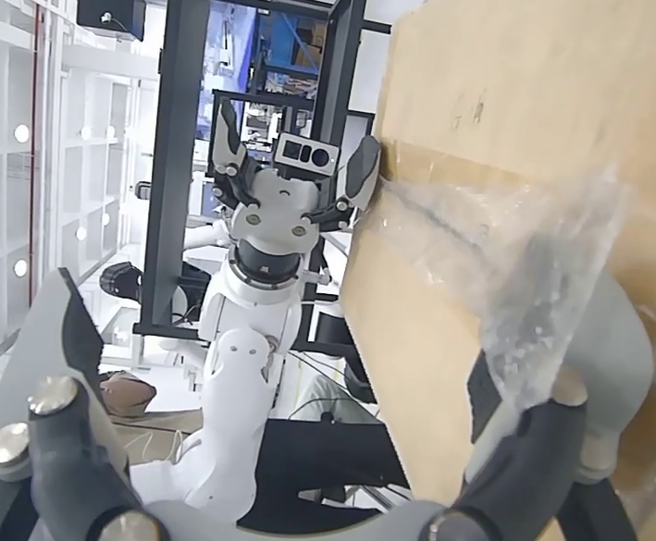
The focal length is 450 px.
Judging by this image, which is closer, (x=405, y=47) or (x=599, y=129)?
(x=599, y=129)

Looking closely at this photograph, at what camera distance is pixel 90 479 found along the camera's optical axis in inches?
2.64

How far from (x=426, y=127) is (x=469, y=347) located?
0.135 m

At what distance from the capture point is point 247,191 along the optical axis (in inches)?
13.98

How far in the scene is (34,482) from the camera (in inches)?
2.68

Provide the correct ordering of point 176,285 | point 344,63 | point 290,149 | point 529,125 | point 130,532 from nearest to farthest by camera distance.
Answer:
point 130,532
point 529,125
point 290,149
point 344,63
point 176,285

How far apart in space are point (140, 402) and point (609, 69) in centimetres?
111.3

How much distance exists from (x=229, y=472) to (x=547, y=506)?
0.496 meters

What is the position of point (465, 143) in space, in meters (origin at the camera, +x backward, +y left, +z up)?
(-0.201, -0.062, 0.056)

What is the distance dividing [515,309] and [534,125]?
3.51 inches

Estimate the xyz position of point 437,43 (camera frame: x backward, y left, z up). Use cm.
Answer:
(-25.1, -6.4, 13.2)

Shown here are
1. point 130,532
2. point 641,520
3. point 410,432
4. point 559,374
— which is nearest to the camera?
point 130,532

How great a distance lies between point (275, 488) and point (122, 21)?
285.1 centimetres

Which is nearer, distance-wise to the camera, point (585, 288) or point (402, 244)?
point (585, 288)

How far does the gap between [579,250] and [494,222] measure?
68 mm

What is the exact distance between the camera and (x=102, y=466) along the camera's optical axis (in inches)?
2.75

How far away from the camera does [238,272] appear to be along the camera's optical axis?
1.369ft

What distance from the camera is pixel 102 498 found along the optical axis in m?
0.065

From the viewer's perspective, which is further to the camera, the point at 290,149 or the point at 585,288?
the point at 290,149

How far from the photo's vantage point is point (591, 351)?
0.081 meters

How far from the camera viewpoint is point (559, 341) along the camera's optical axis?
0.080m

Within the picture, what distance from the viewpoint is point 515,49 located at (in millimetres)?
169

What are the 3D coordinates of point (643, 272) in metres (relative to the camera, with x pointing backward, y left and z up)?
(-0.109, -0.077, -0.001)
